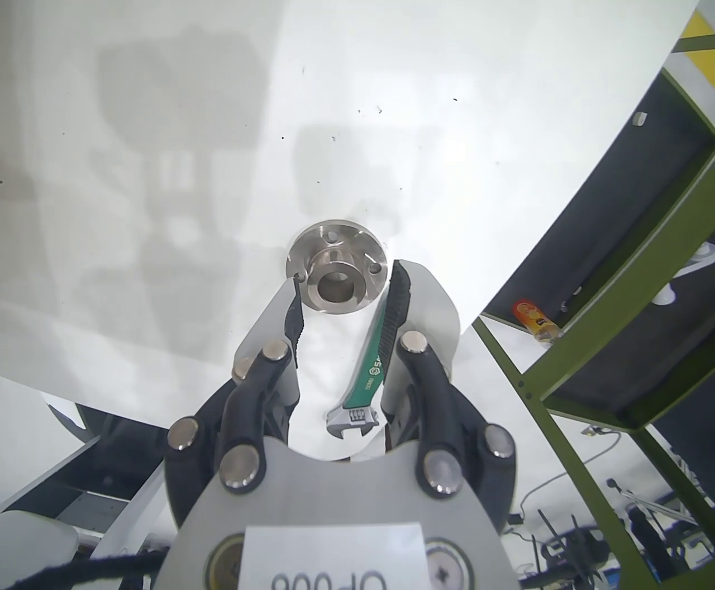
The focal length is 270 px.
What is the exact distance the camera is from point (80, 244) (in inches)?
5.69

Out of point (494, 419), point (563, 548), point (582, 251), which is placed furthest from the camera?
point (563, 548)

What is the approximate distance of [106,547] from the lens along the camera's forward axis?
1.340 feet

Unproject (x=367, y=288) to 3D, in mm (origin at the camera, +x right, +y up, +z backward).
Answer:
(10, -1, -138)

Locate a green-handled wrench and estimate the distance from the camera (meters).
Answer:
(366, 380), 0.187 meters

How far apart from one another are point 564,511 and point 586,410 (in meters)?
2.52

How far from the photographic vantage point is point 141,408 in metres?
0.22

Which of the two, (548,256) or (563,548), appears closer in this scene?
(548,256)

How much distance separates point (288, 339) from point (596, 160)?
0.549ft

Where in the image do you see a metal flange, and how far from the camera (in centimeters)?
[336, 274], 13.4 centimeters

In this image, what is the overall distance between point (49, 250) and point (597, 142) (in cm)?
29.9

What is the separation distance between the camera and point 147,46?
100mm

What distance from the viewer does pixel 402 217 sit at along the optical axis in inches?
5.42

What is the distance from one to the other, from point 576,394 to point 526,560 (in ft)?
10.88

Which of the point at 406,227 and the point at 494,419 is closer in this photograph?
the point at 406,227

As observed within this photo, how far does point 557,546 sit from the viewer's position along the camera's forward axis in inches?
86.62

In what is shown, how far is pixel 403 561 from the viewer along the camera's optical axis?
0.05 m

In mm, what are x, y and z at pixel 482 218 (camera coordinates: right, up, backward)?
(71, 36, -137)

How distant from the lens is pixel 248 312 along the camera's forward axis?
169 mm
